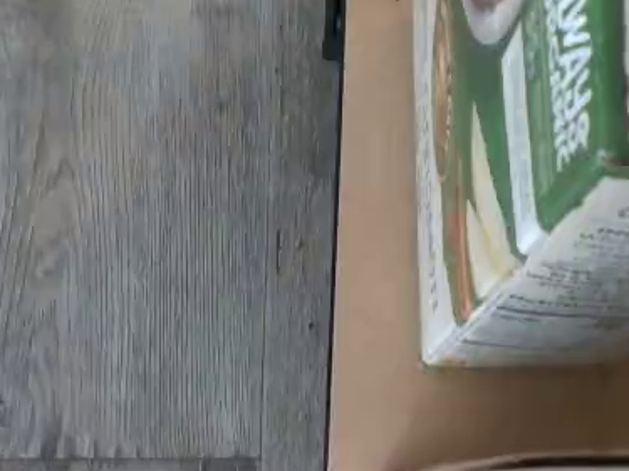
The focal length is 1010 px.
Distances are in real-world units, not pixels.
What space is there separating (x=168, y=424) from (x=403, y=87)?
0.161 m

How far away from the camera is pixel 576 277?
18.7cm

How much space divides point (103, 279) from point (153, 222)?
0.031 meters

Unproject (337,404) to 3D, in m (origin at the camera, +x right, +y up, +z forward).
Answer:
(0.007, -0.055, 0.325)

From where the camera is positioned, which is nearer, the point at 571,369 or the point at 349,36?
the point at 571,369

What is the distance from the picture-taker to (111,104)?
44.0 centimetres

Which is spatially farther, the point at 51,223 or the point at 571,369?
the point at 51,223

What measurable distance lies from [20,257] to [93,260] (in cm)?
2.8

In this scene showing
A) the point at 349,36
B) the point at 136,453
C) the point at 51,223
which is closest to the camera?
the point at 349,36

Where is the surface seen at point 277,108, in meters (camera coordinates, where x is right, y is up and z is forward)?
(-0.015, 0.054, 0.438)

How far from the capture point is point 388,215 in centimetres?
34.0

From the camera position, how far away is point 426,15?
29.6cm

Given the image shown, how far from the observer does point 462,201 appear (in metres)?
0.231

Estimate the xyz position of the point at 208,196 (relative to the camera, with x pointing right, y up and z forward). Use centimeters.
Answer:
(-4.3, 1.6, 42.8)

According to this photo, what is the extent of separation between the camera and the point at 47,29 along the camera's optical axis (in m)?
0.449

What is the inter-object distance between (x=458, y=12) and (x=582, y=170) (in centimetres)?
10.6

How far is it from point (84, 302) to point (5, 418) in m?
0.053

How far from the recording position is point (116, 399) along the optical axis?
0.405 metres

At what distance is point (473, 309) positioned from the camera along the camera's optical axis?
9.07 inches

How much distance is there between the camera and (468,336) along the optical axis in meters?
0.258

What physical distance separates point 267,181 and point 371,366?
126 mm

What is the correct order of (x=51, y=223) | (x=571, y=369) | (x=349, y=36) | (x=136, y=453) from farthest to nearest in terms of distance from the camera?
(x=51, y=223)
(x=136, y=453)
(x=349, y=36)
(x=571, y=369)

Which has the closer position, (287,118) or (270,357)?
(270,357)
